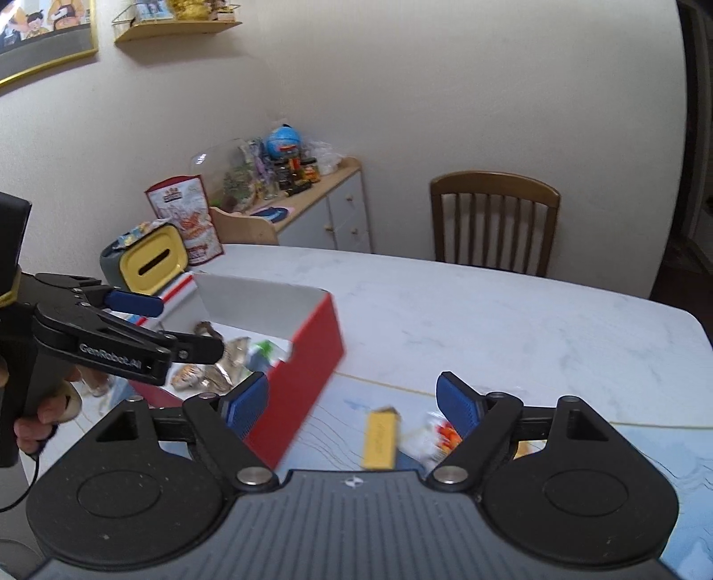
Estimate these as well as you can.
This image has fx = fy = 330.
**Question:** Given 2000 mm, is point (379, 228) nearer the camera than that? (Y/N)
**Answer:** Y

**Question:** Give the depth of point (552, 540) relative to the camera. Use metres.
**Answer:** The camera is 0.035 m from point (552, 540).

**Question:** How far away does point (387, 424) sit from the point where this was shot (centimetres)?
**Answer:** 33.9 cm from the camera.

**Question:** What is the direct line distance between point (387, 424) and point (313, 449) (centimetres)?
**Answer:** Somewhere around 9.4 cm.

